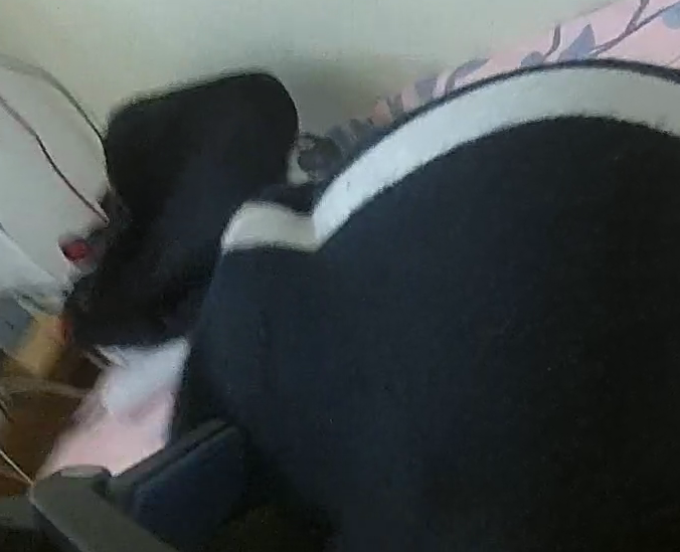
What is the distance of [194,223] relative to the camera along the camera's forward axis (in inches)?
19.32

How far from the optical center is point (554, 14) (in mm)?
406

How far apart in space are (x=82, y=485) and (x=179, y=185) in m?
0.44

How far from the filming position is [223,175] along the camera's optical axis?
0.52 metres

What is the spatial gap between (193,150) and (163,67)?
0.16 meters

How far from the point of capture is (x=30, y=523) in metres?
0.09

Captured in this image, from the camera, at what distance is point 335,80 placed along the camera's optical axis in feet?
1.79

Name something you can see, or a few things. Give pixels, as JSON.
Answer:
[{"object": "white-striped hem", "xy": [534, 112]}]

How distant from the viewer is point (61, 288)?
2.832 ft

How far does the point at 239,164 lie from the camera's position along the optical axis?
1.741ft

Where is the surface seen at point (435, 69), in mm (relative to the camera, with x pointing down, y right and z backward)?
(-138, 61, -488)

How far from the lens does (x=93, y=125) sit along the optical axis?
31.20 inches

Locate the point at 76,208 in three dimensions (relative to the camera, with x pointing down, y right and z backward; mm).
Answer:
(-79, -324, -876)
